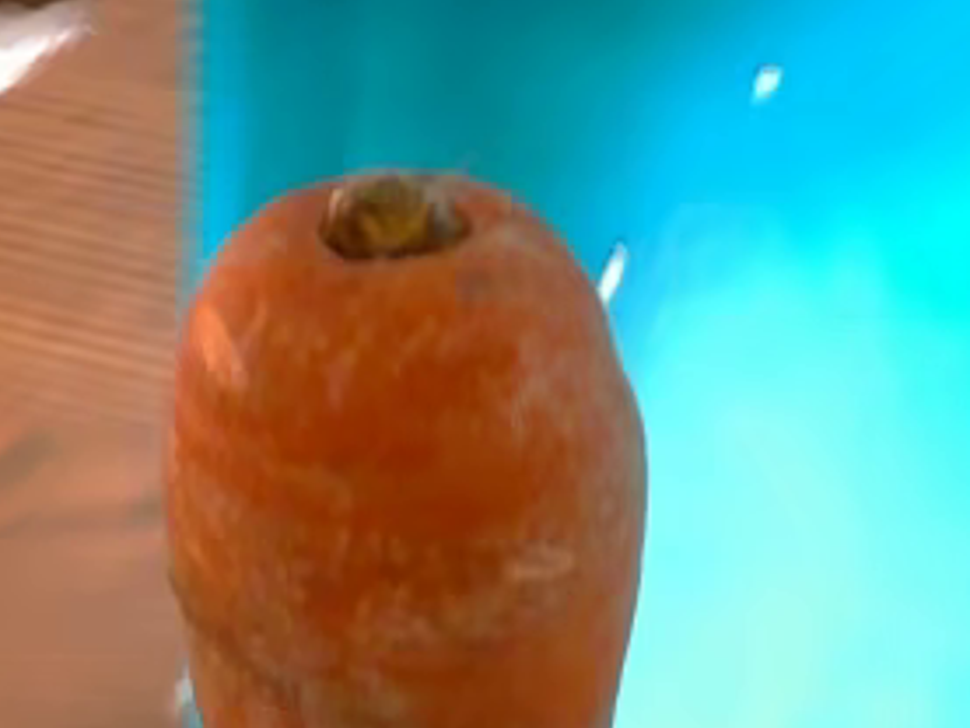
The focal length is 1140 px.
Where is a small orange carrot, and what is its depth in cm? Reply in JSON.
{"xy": [400, 596], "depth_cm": 6.3}
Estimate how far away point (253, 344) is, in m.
0.065
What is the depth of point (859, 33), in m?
0.122
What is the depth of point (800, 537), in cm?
16.0
